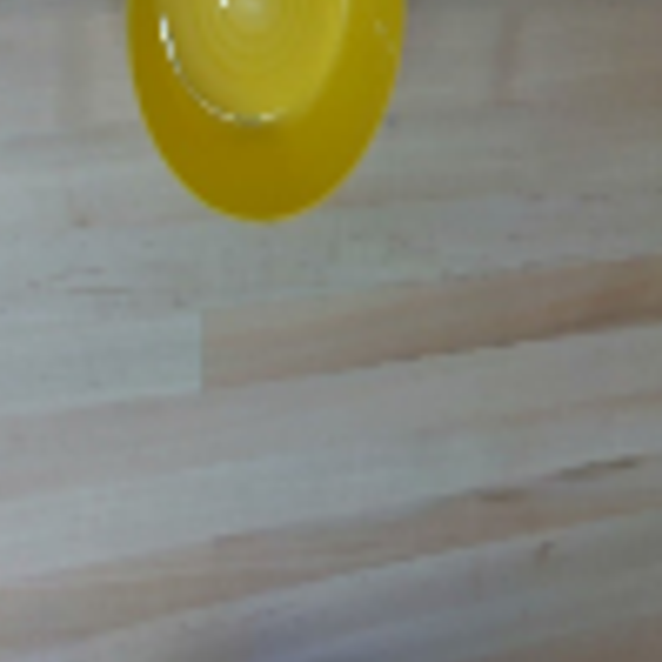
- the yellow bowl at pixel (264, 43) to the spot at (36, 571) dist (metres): 0.240
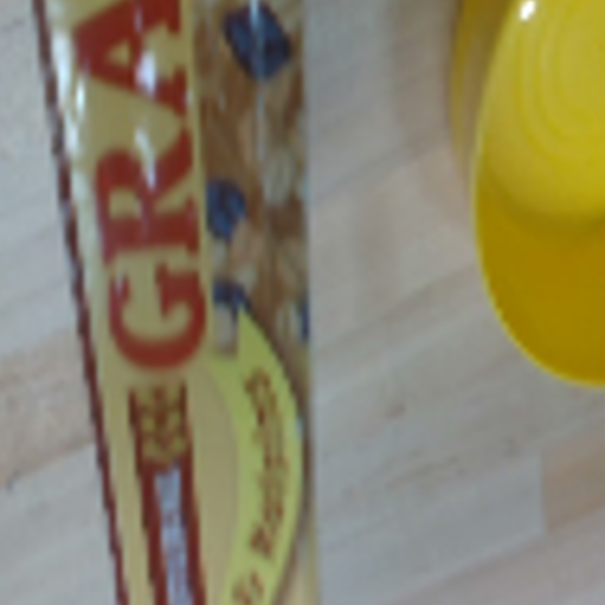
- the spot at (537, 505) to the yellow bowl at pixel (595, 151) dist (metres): 0.118
